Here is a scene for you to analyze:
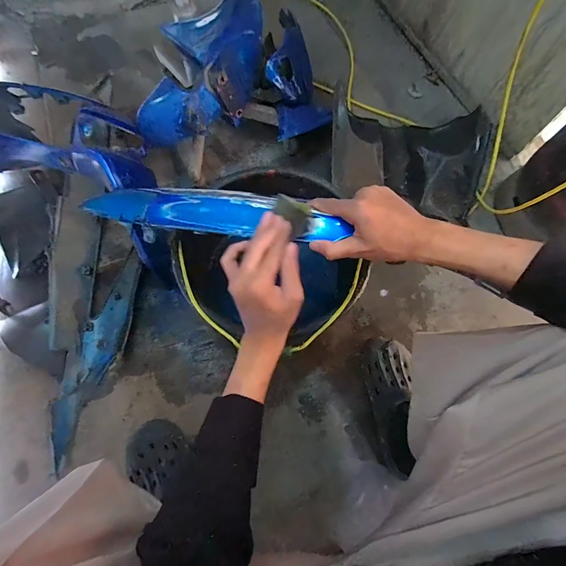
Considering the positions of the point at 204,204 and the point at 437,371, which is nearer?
the point at 204,204

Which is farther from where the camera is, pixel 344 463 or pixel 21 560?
pixel 344 463

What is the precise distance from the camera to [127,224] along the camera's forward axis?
0.600 metres

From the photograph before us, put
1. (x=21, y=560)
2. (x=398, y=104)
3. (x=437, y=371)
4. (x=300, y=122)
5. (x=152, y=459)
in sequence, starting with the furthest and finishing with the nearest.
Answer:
(x=398, y=104), (x=300, y=122), (x=152, y=459), (x=437, y=371), (x=21, y=560)

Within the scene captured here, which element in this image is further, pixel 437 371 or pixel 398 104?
pixel 398 104

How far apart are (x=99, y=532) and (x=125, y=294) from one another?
49.0cm

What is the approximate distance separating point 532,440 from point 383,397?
1.212 feet

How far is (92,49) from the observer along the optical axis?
103.6 centimetres

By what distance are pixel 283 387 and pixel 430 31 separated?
1.310 metres

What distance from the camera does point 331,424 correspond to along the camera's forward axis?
2.251ft

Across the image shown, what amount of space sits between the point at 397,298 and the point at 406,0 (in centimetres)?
116.9

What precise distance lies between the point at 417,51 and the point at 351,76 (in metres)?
0.276

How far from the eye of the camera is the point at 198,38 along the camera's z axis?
647 mm

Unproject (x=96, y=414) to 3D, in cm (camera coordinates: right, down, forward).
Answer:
(-39.1, 27.5, 65.9)

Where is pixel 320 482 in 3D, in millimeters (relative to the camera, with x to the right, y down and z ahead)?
(78, 412, 650)

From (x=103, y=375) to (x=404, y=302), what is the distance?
71.8 centimetres

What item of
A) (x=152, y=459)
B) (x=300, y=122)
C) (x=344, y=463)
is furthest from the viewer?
(x=300, y=122)

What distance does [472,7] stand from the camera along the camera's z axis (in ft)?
3.086

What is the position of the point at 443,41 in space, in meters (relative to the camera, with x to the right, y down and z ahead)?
(0.548, -0.826, 1.077)

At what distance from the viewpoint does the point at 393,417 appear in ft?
2.090

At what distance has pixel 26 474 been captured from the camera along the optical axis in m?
0.629

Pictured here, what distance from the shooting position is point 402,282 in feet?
2.577

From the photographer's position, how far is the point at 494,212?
81.2cm
